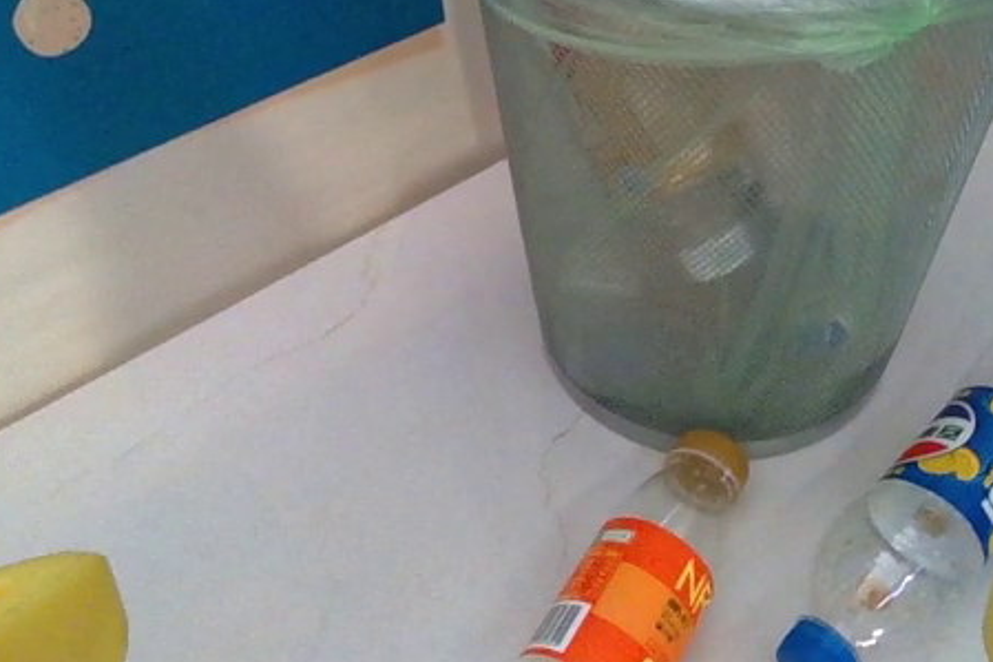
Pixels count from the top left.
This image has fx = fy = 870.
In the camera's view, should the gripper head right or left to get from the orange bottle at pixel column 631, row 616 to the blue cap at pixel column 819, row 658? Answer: right
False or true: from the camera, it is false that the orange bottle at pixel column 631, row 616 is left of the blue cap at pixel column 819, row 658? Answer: false
